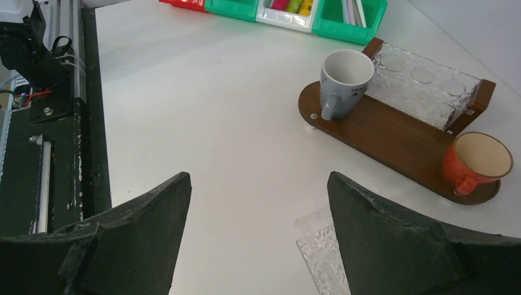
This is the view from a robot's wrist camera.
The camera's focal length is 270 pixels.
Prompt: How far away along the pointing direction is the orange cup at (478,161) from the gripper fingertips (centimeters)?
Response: Along the gripper's pointing direction, the orange cup at (478,161) lies ahead of the fingertips by 10.7 cm.

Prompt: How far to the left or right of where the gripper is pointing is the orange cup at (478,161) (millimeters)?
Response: The side-to-side move that centers the gripper on the orange cup at (478,161) is 267 mm right.

